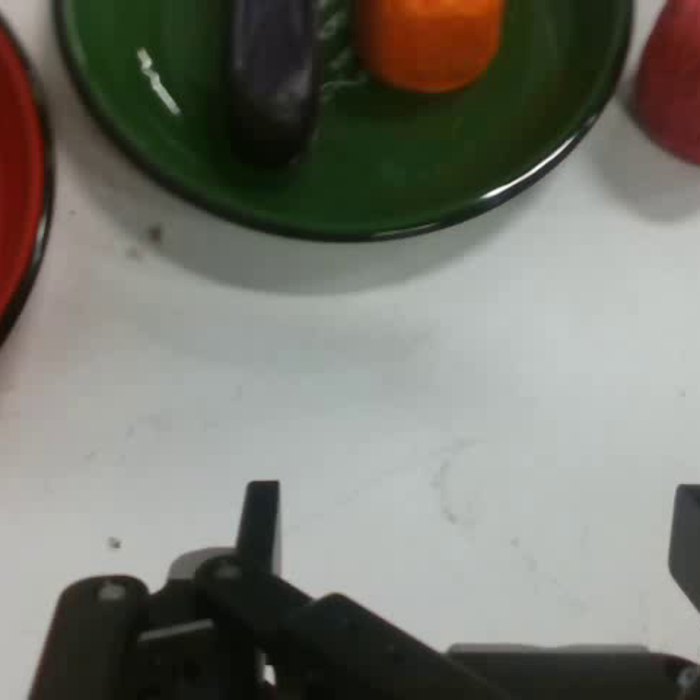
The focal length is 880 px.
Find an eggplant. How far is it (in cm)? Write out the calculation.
Location: (273, 75)
Opposite edges: (229, 83), (320, 83)
Size in the image = 320 - 229 = 91 px
True size ~ 3.2 cm
Depth = focal length * true size / size in the image = 880 * 3.2 / 91 = 30.9 cm
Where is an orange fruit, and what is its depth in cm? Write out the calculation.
Location: (429, 41)
Opposite edges: (359, 46), (498, 46)
Size in the image = 498 - 359 = 139 px
True size ~ 5.3 cm
Depth = focal length * true size / size in the image = 880 * 5.3 / 139 = 33.6 cm
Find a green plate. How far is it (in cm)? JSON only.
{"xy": [441, 175], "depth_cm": 34.0}
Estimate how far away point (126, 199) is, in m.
0.345
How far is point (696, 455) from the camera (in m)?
0.318
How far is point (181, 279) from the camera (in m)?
0.337
